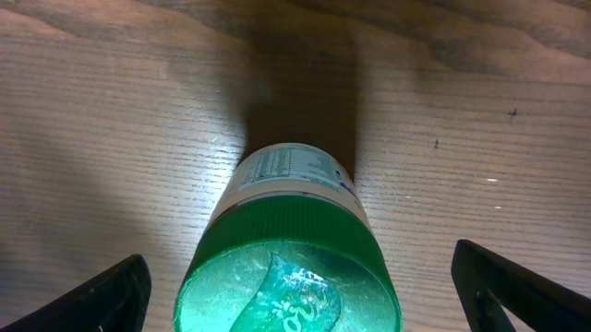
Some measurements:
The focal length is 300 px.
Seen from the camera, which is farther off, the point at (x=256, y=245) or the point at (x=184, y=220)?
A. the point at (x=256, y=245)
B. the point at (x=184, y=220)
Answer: B
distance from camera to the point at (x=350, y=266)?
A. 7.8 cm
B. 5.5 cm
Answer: A
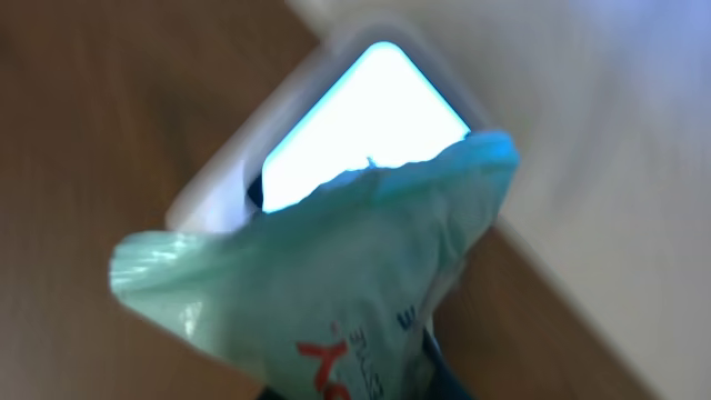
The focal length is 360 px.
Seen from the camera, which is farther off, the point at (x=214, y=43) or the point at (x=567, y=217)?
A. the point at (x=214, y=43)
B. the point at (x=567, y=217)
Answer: B
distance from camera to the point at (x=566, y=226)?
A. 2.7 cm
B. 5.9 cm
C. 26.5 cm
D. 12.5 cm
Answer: C
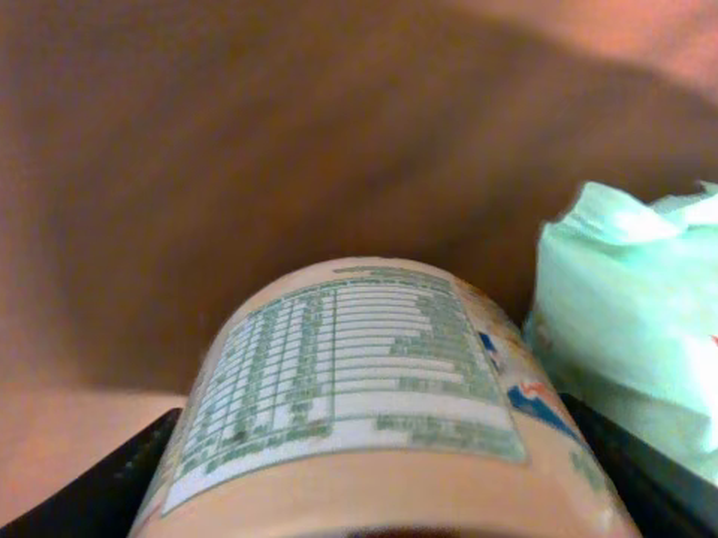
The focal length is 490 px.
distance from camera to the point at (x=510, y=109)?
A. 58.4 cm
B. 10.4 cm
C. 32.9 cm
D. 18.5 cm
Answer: B
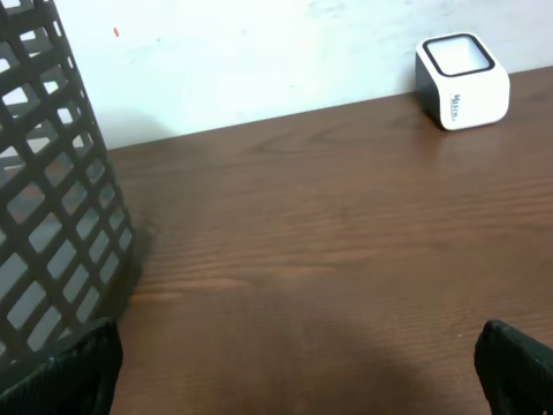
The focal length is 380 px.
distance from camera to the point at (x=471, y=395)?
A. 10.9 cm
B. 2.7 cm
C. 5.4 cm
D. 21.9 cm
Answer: D
